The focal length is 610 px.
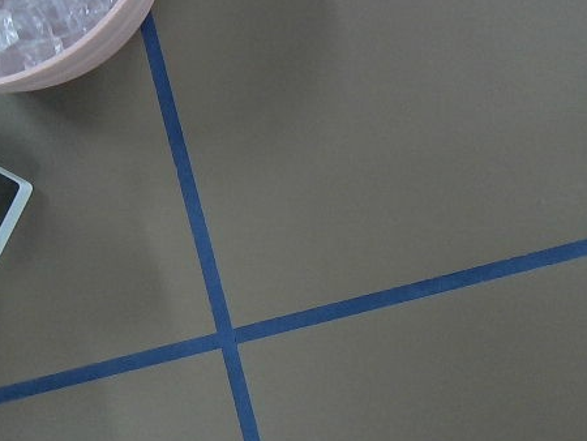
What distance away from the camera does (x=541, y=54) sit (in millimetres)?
371

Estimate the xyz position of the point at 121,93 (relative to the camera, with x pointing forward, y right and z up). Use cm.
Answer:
(39.2, -11.2, 8.3)

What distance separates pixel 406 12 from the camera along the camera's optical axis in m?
0.38

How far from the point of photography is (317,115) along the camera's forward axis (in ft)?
1.25

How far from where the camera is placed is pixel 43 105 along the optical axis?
1.301 ft

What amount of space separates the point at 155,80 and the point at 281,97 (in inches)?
3.25

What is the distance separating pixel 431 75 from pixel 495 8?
0.06m

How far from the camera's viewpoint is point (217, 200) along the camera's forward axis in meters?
0.39

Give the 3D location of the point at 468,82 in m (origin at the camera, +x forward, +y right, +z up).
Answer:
(0.374, 0.108, 0.085)

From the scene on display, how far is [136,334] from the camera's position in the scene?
385 mm

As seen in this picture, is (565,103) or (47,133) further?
(47,133)

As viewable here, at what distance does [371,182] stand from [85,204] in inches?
7.24

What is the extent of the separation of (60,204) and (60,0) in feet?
0.41

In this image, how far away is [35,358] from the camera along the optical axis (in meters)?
0.39

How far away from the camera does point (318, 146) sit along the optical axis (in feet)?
1.25

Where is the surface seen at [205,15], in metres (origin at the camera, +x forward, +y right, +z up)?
(0.390, -0.057, 0.133)

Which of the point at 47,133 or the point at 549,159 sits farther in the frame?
the point at 47,133

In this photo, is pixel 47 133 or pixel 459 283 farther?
pixel 47 133

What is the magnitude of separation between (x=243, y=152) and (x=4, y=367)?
20.8 cm

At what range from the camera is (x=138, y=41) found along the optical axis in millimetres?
392

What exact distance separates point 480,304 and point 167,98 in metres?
0.23
